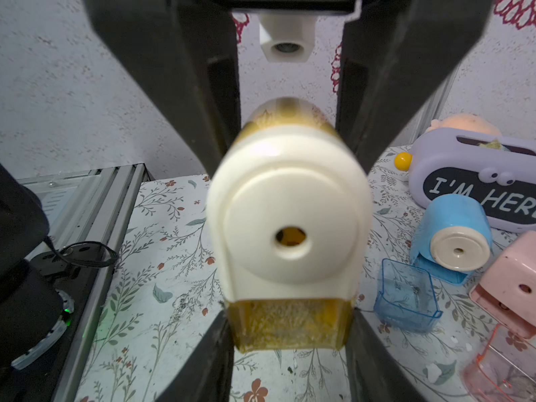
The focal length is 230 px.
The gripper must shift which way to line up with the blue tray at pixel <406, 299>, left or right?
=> I'm going with right.
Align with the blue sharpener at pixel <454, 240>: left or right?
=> Right for the blue sharpener at pixel <454, 240>.
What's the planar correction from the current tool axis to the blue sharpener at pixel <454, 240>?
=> Move 6.3 inches right and 1.8 inches down.
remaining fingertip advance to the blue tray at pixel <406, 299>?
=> Something like 4.4 inches.
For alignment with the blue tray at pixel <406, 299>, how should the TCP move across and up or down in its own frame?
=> It's 5.0 inches right and 4.6 inches down.
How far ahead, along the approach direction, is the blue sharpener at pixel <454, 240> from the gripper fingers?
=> Approx. 4.7 inches.
